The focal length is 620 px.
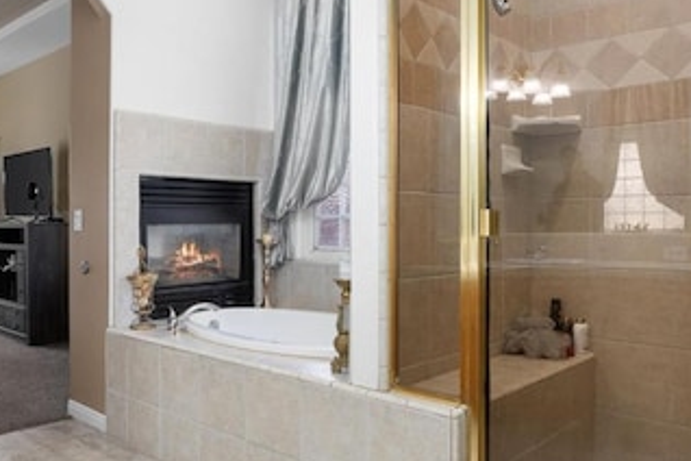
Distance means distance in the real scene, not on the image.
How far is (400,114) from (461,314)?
700 millimetres

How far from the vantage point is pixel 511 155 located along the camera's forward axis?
223cm

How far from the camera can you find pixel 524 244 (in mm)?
2291

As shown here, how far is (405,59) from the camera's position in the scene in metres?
2.18

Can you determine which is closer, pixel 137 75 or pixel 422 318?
pixel 422 318

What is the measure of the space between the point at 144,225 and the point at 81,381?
952mm

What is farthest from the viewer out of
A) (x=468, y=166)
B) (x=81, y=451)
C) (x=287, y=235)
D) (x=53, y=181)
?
(x=53, y=181)

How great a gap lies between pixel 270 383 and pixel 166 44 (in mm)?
2062

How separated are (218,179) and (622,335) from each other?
2.27m

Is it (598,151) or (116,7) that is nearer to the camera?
(598,151)

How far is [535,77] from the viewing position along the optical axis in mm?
2398

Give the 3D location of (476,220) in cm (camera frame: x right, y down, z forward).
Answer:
(40, -3, 205)

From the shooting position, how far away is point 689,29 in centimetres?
230

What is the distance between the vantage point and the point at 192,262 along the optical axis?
3.68 meters

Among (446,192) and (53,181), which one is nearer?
(446,192)

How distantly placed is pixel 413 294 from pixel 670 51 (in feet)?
4.08

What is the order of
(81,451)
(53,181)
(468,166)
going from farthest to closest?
(53,181)
(81,451)
(468,166)

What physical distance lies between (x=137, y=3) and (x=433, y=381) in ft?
8.28

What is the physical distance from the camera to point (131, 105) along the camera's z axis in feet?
10.6

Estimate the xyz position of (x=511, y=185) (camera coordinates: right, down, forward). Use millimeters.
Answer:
(545, -153, 2202)

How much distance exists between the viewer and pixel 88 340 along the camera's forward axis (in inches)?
130

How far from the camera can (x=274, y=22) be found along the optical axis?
3.94 metres

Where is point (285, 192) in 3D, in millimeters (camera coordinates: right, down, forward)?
(-387, -237, 3835)
